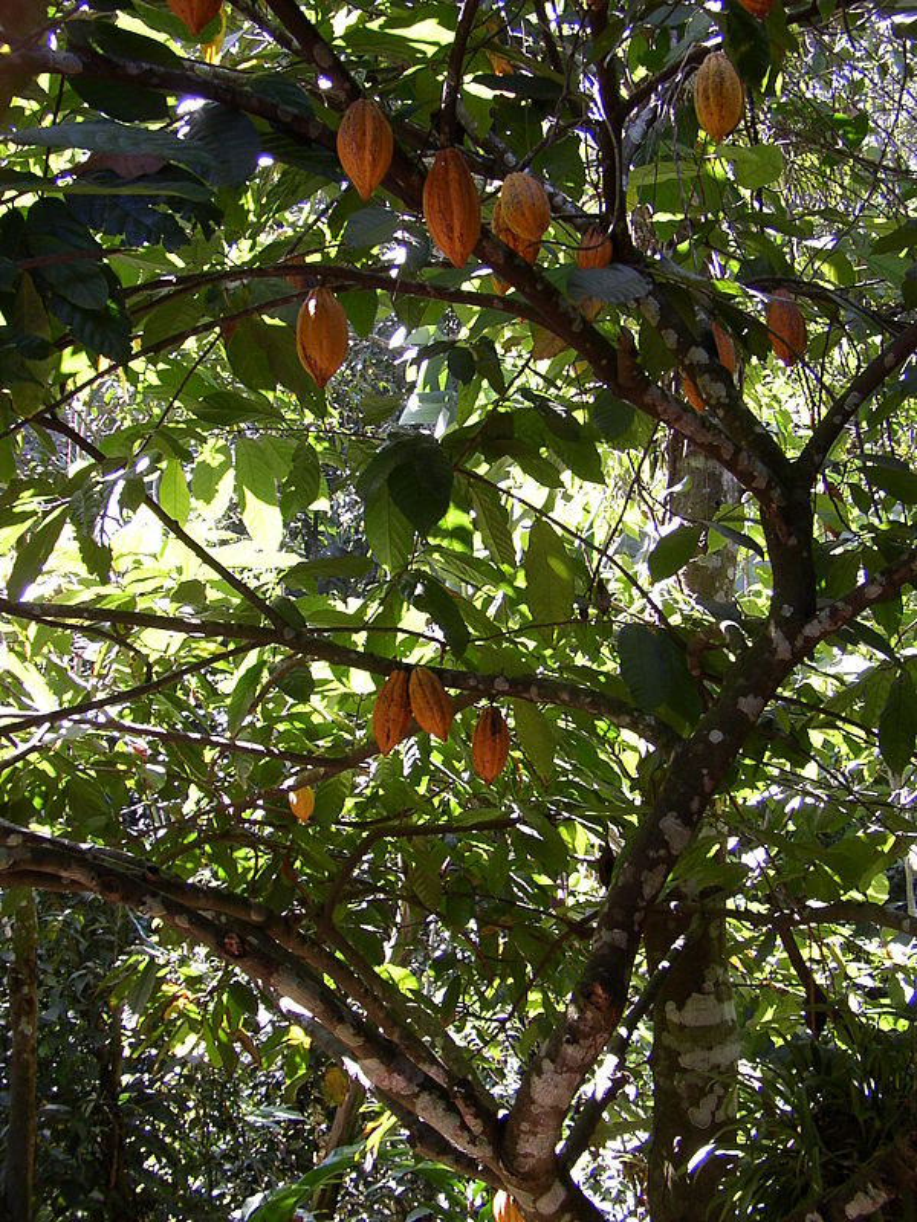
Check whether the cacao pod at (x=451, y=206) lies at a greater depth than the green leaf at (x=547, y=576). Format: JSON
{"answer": false}

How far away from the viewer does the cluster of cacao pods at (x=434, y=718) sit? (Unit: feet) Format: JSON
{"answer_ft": 9.6}

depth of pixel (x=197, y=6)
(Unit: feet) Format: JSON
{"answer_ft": 7.8}

